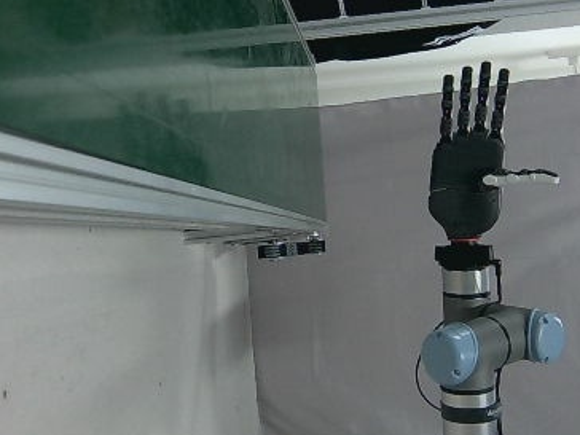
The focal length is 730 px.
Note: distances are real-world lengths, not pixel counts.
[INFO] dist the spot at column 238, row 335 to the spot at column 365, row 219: 0.36 m
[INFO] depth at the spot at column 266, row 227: 0.65 m
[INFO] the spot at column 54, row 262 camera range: 0.68 m
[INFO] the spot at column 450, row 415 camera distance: 1.01 m
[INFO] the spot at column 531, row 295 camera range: 1.47 m
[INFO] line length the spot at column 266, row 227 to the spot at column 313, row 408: 0.98 m
